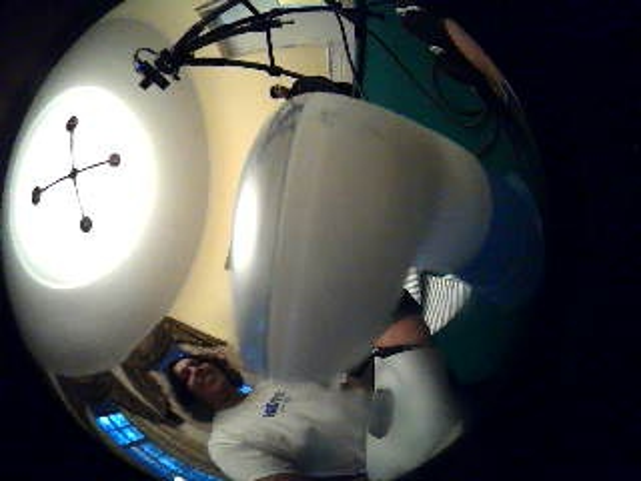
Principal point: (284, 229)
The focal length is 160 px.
Input: Check if the spot at (215, 237) is closer to camera than the spot at (193, 275).
A: No
B: Yes
Output: A
Input: Find the distance between the spot at (211, 319) and the camera.
A: 8 ft
B: 13 ft
Output: A
Input: How far does the spot at (201, 327) lie from the point of view of this shot?
A: 13 ft
B: 3 ft
C: 8 ft
D: 5 ft
Output: C
Input: distance between the spot at (193, 275) and the spot at (211, 319)?
A: 2 ft
B: 7 ft
C: 4 ft
Output: C
Input: How far back from the lens is the spot at (171, 327)?
A: 10 ft
B: 23 ft
C: 15 ft
D: 7 ft
Output: D
Input: how far away is the spot at (207, 295) from the camera in this shot
A: 27 ft
B: 16 ft
C: 9 ft
Output: C
